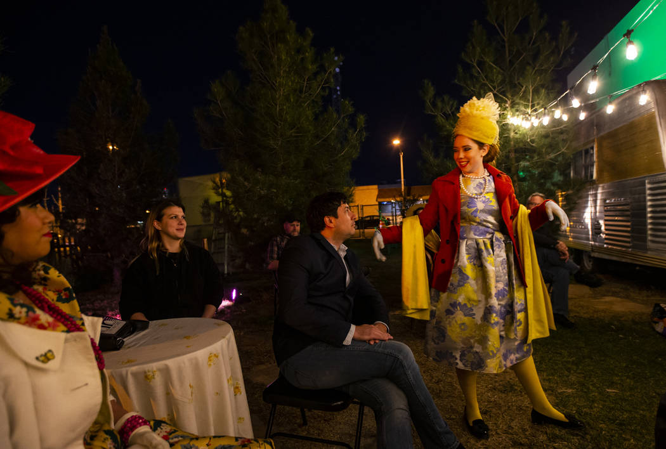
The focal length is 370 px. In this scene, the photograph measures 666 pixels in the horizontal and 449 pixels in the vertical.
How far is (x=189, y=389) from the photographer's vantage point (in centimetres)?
188

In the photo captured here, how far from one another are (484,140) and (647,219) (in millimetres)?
4916

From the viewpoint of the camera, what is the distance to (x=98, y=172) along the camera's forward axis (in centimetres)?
923

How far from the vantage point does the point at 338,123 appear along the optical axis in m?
7.59

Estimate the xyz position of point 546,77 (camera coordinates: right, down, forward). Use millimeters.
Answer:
(4157, -2872, 7211)

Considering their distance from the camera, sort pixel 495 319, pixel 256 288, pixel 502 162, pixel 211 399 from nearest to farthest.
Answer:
pixel 211 399, pixel 495 319, pixel 502 162, pixel 256 288

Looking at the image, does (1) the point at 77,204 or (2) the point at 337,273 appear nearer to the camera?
(2) the point at 337,273

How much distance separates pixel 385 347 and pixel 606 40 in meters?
8.53

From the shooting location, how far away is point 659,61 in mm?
5531

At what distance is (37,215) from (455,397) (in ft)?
11.0

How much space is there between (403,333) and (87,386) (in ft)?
14.8

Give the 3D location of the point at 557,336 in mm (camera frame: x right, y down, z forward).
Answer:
(2840, 1414, 4676)

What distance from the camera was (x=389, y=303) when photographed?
270 inches

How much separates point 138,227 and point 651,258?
10.6 metres

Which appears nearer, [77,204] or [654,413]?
[654,413]

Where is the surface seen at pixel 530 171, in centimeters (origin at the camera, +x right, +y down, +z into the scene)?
(408, -109, 764)

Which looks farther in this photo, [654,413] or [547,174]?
[547,174]

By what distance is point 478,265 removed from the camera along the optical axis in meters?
2.62

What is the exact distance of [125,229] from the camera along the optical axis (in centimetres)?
915

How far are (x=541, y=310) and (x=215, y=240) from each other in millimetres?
9897

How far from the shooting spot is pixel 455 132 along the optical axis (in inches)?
110

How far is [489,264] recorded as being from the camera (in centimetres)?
257

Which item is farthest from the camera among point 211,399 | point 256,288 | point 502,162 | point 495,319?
point 256,288
